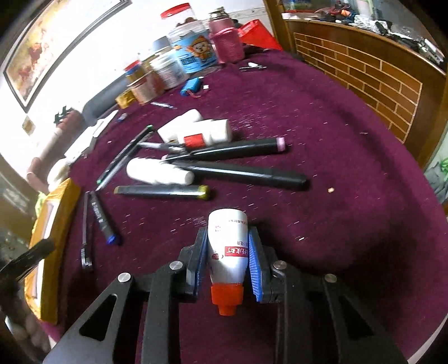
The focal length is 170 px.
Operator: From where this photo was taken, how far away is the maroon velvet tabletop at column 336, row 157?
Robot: roughly 146 mm
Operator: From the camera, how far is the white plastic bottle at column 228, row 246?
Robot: roughly 98 mm
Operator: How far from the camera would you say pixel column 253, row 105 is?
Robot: roughly 237 mm
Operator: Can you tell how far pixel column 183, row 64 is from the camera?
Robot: roughly 356 mm
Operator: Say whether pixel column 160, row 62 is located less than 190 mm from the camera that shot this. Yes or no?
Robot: no
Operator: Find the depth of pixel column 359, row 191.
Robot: roughly 121 mm
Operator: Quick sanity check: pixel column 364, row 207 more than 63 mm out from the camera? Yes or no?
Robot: yes
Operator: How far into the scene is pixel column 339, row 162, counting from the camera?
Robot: roughly 143 mm
